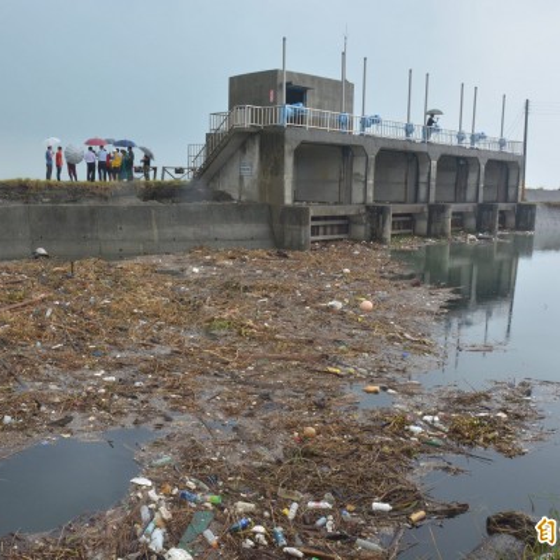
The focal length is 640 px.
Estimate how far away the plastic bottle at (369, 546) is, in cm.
466.0
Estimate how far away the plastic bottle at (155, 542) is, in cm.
453.5
